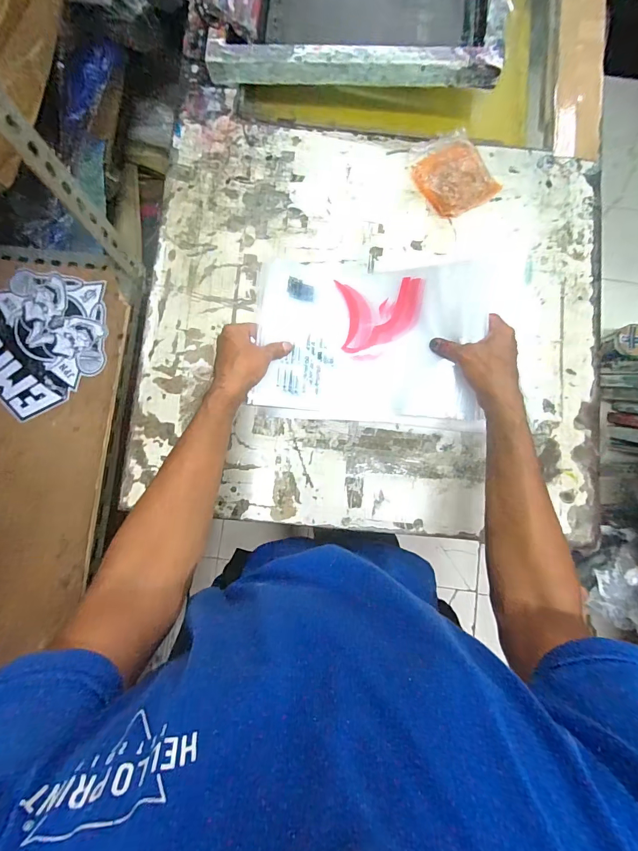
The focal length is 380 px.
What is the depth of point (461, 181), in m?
0.602
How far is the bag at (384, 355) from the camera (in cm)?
53.5
